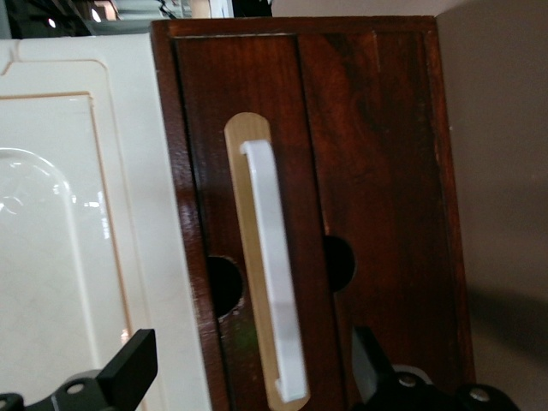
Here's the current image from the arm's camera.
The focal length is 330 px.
far object the handle @ 274,282 vs the drawer @ 377,171:
drawer
depth of the spot at 442,235 (cm):
24.9
sensor-to-spot at 226,113 distance (cm):
21.3
range to the spot at 230,133 (cm):
21.2
camera-to-spot at 517,145 distance (cm):
19.5
